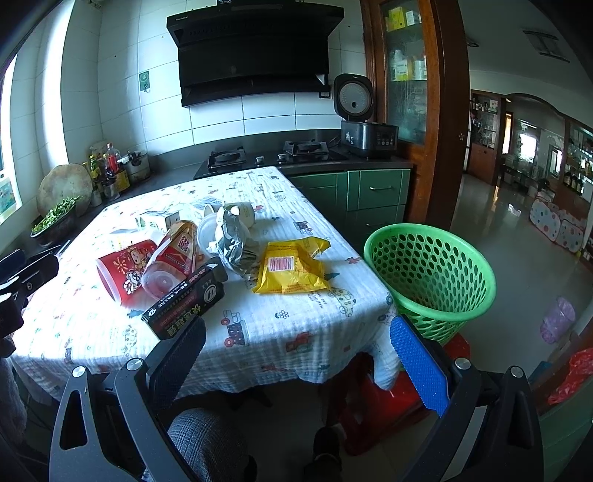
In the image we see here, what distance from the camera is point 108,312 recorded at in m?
0.263

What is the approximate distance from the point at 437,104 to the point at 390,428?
4.325 ft

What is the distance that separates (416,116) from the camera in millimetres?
1016

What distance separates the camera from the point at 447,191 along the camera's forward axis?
3.464 ft

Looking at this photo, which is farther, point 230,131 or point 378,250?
point 230,131

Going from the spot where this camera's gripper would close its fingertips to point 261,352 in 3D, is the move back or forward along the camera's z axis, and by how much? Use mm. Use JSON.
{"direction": "forward", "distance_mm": 122}

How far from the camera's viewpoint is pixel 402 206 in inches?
46.77

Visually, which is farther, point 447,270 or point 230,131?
point 230,131

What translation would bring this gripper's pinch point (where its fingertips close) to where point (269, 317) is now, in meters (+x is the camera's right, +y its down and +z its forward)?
(-0.032, 0.041, 0.135)

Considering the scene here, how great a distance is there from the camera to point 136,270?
0.927 feet

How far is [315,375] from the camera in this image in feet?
0.983

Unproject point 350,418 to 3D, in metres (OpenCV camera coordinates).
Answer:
(0.182, 0.546, 0.595)

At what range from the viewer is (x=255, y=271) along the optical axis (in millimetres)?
313

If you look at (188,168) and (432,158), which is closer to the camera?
(432,158)

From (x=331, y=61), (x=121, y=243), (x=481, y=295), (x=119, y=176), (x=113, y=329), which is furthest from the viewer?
(x=331, y=61)

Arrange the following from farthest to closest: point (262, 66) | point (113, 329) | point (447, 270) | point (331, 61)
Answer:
point (331, 61)
point (262, 66)
point (447, 270)
point (113, 329)

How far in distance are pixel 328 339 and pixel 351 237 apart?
3.315 ft

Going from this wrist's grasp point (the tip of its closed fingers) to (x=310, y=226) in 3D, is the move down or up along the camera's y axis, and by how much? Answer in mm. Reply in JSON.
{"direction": "up", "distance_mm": 87}

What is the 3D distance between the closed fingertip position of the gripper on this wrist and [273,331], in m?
0.134

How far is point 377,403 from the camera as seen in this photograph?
17.31 inches

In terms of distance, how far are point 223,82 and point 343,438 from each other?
1.844 meters

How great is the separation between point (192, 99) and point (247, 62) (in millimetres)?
388

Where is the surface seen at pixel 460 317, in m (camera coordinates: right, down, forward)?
(0.233, 0.091, 0.251)

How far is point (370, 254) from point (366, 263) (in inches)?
1.17

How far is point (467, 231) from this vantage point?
191.9cm

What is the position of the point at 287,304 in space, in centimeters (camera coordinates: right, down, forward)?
(-1.0, 6.5, 28.0)

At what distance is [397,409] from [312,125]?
1.521 m
